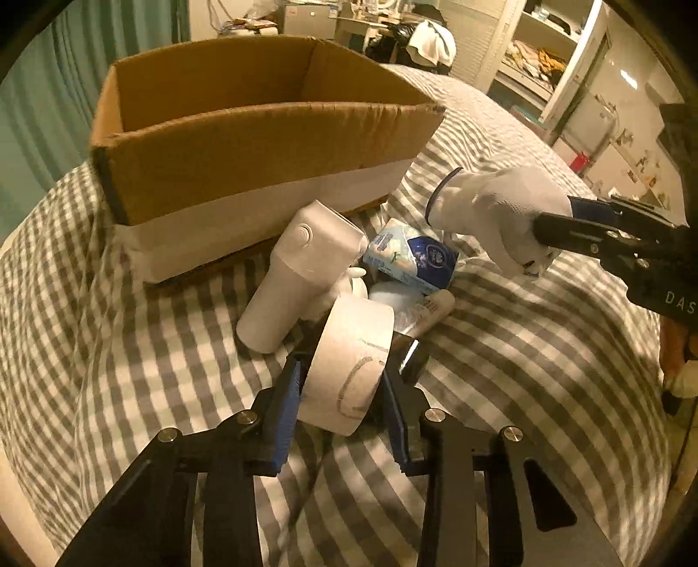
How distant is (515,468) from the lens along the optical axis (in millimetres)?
50

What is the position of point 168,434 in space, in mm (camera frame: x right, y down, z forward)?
(-55, 44, 63)

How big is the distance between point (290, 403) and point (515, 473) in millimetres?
75

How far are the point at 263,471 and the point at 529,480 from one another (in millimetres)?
77

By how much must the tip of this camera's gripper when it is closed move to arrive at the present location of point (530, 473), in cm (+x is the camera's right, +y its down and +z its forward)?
(5.4, 1.7, -8.0)

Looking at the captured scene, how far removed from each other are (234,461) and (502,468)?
74 millimetres

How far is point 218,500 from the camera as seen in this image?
0.043 metres

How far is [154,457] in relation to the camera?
5.2 cm

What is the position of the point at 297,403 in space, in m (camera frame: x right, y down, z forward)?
(-0.018, 0.042, 0.095)

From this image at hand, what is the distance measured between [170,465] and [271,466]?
0.097 ft

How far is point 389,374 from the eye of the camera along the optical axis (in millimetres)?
102

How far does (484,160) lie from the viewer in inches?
13.21

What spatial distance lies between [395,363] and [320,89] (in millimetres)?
270

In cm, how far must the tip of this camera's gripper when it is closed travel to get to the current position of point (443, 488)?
8.7

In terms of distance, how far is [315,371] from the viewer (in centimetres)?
10.4

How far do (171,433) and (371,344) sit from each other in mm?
83

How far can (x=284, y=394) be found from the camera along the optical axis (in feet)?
0.285

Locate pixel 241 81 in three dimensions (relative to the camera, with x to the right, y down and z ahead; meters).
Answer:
(-0.099, -0.204, 0.185)

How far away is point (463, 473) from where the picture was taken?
0.052 m

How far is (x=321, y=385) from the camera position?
4.12 inches
